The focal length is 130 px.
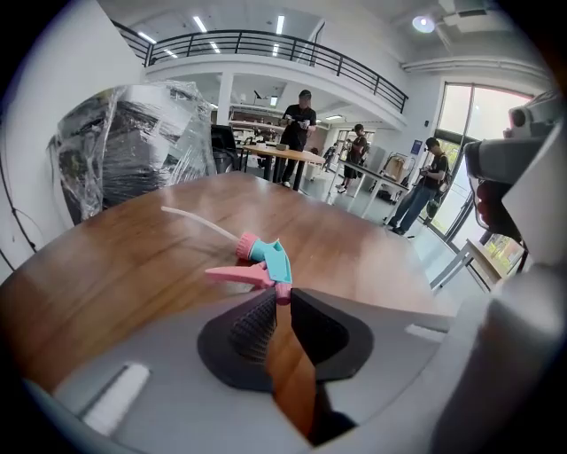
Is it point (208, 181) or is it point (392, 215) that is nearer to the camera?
point (208, 181)

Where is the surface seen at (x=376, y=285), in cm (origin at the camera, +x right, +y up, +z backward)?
(12.5, -8.3, -14.7)

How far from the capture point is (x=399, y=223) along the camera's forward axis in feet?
6.447

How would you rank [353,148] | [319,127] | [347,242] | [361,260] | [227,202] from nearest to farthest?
[361,260], [347,242], [227,202], [353,148], [319,127]

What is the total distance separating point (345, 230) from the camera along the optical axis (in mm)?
243

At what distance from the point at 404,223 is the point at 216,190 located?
2.774 meters

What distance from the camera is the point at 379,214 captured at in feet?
7.916

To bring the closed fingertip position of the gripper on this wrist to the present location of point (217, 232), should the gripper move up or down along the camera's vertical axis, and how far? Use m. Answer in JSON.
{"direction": "up", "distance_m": 0.040}

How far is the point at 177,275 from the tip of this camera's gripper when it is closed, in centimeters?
11.5

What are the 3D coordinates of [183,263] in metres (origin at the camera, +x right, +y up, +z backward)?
(-0.108, -0.044, -0.123)

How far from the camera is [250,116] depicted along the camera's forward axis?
305.1 cm

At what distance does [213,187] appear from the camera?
0.297 meters

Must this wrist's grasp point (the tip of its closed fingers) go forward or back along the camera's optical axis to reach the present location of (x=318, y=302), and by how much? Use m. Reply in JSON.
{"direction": "back", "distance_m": 0.032}

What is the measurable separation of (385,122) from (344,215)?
4.746m

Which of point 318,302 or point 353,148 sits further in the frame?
point 353,148

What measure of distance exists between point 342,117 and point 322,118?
69.1 cm

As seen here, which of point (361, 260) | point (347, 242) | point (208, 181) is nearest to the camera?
point (361, 260)

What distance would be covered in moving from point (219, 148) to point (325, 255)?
134.6cm

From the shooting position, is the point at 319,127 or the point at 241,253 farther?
the point at 319,127

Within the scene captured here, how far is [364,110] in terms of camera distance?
260.5cm

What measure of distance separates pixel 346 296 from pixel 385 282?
0.254ft

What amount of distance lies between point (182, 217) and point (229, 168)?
1122mm

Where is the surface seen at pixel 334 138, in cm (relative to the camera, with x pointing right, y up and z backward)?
(181.3, 299.0, -409.7)

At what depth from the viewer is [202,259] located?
135 mm

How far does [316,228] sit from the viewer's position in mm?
233

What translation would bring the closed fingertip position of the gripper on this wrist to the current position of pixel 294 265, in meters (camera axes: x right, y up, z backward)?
(0.006, 0.003, -0.046)

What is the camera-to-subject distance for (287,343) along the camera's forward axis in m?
0.086
